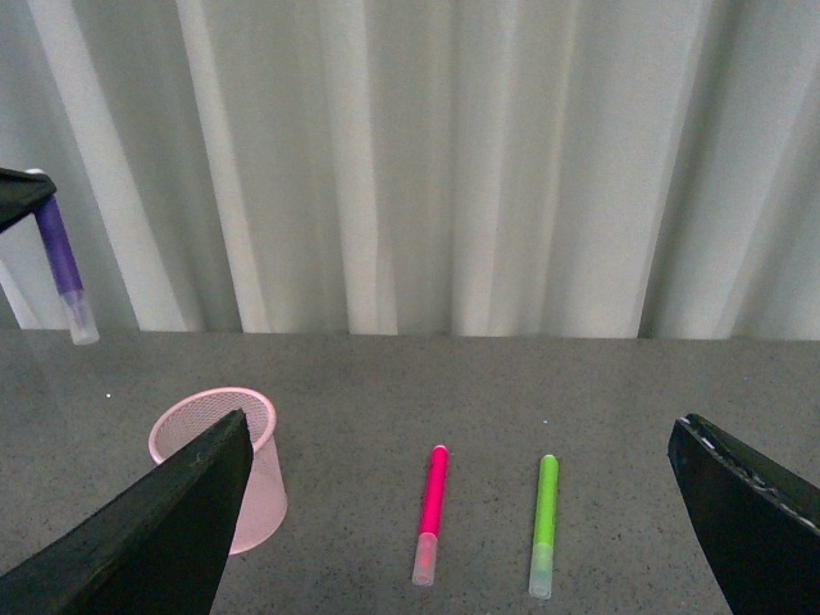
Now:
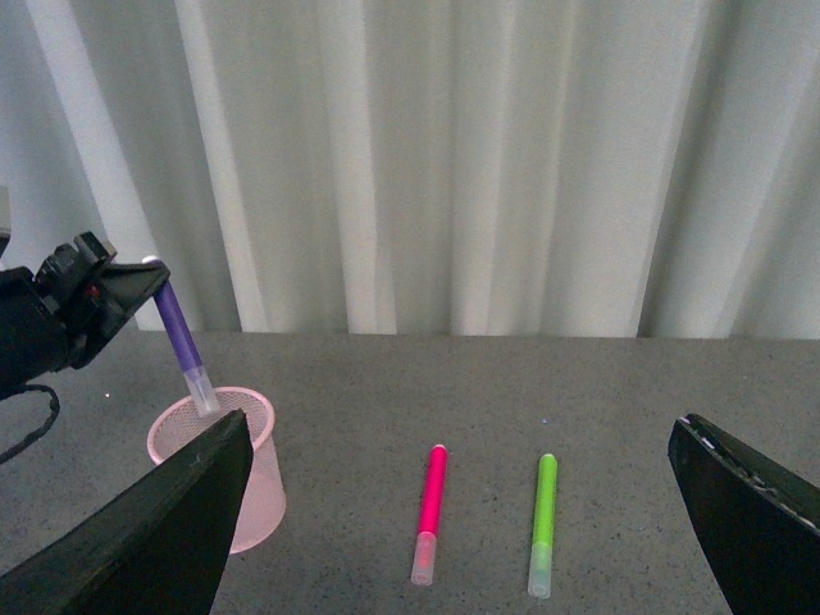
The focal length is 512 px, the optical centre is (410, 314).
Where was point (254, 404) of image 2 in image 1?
[255, 404]
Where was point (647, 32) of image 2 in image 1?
[649, 34]
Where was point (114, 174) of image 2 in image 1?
[116, 175]
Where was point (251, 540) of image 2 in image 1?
[252, 540]
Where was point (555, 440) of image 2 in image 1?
[556, 440]
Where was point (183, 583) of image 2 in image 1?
on the gripper
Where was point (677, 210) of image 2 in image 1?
[677, 211]
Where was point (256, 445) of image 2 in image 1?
[257, 445]
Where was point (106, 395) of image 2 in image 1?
[108, 395]
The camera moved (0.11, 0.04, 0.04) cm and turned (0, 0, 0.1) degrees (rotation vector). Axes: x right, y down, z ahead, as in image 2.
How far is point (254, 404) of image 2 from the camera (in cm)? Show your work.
In image 1: (255, 404)
Lens distortion: small
Without the rotation = (255, 404) rotated by (0, 0, -0.1) degrees = (255, 404)
Parallax in x = 255 - 254 = 1 px, too small to triangulate
Depth ≈ 36.5 cm
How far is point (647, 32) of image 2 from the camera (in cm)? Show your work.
In image 1: (649, 34)
Lens distortion: small
Without the rotation = (649, 34) rotated by (0, 0, -0.1) degrees = (649, 34)
Parallax in x = 649 - 647 = 2 px, too small to triangulate
Depth ≈ 48.0 cm
